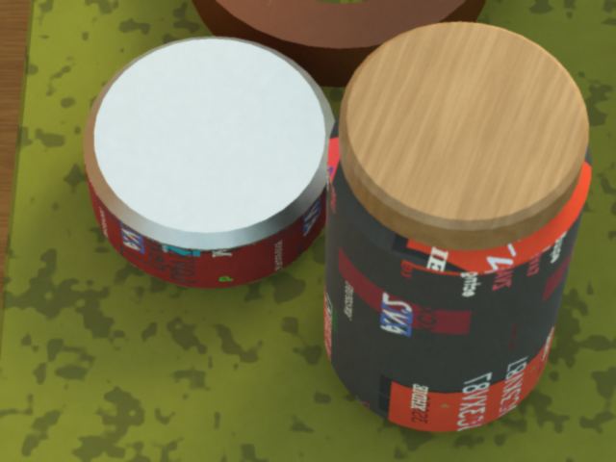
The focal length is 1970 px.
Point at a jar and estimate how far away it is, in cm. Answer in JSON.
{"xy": [451, 222], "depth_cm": 52.7}
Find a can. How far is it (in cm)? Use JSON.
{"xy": [209, 162], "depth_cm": 65.0}
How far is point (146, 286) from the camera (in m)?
0.666
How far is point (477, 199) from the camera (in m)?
0.530
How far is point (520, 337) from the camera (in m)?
0.589
